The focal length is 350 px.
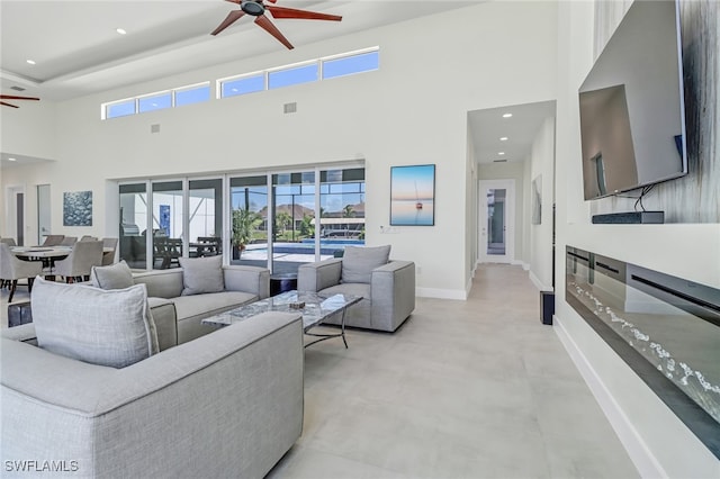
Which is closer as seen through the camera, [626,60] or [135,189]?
[626,60]

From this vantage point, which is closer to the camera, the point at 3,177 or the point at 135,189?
the point at 135,189

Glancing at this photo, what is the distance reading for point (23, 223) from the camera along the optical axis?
9.96 m

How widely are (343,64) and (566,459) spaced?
6096 mm

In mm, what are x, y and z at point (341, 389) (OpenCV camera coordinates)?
(-125, 1015, 2348)

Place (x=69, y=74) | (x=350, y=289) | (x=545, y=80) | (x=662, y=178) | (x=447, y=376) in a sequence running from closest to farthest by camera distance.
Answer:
(x=662, y=178) < (x=447, y=376) < (x=350, y=289) < (x=545, y=80) < (x=69, y=74)

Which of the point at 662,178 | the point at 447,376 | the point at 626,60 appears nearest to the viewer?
the point at 662,178

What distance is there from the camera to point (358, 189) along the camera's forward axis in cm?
609

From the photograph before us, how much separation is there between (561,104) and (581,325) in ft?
7.97

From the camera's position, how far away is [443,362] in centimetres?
280

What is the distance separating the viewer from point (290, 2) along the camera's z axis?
5.11m

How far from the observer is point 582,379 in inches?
98.7

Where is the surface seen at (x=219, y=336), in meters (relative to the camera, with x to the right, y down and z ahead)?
(-0.53, 0.37, 1.31)

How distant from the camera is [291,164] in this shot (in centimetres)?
641

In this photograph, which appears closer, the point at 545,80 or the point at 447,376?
the point at 447,376

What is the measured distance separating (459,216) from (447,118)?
1.49m

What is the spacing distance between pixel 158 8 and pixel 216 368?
6173 mm

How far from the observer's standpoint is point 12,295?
16.9ft

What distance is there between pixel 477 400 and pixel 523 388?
16.2 inches

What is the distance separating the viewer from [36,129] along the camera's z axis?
8.77m

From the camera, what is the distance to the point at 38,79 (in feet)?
25.7

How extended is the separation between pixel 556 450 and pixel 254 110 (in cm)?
679

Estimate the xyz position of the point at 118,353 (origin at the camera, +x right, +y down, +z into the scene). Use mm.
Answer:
(-829, 392, 1193)
